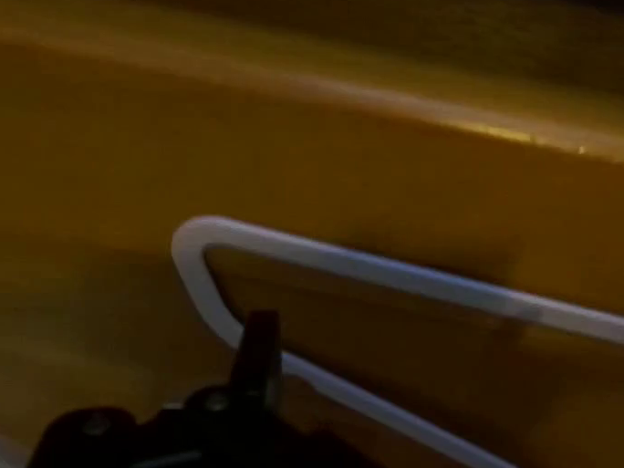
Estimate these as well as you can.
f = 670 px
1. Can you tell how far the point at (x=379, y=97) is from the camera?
Measured from the camera, the point at (x=379, y=97) is 8.1in away.
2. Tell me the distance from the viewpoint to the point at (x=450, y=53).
Along the camera's viewing axis, the point at (x=450, y=53) is 17.4in out.
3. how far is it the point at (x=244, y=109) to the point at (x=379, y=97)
A string stretched from the point at (x=244, y=109) to the point at (x=379, y=97) would measure 1.7in.
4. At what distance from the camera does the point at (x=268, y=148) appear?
From the viewpoint of this photo, the point at (x=268, y=148) is 8.7in away.
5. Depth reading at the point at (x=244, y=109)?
The camera's distance to the point at (x=244, y=109) comes out to 8.4in.
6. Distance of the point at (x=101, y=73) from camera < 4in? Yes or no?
No.
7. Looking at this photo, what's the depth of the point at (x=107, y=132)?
The point at (x=107, y=132) has a depth from the camera of 9.0in.
